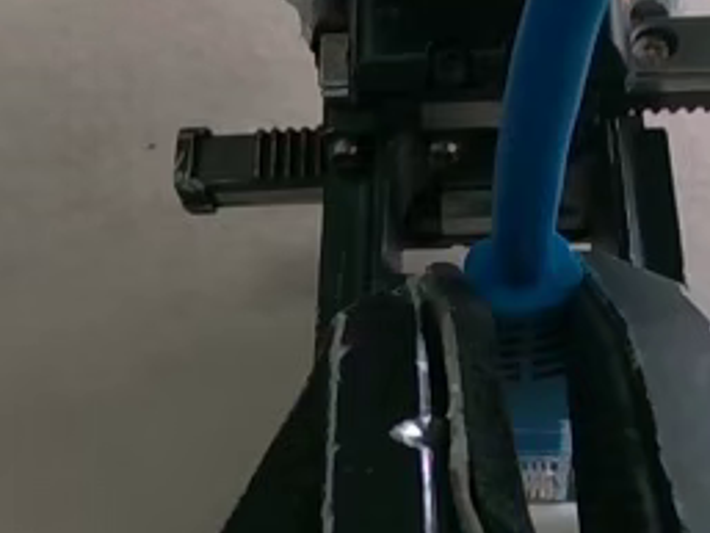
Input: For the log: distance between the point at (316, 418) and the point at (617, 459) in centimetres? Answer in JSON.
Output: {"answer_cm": 1.9}
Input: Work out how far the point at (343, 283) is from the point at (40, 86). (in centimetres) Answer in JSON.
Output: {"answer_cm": 13.0}
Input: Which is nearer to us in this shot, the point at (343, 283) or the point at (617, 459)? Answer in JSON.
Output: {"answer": "point at (617, 459)"}
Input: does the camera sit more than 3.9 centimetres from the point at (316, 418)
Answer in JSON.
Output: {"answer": true}
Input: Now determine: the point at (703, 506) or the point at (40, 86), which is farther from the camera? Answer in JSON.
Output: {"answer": "point at (40, 86)"}
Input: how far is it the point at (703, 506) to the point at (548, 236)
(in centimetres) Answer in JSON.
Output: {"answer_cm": 2.8}
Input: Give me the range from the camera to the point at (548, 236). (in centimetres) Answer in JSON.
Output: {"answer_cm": 8.6}
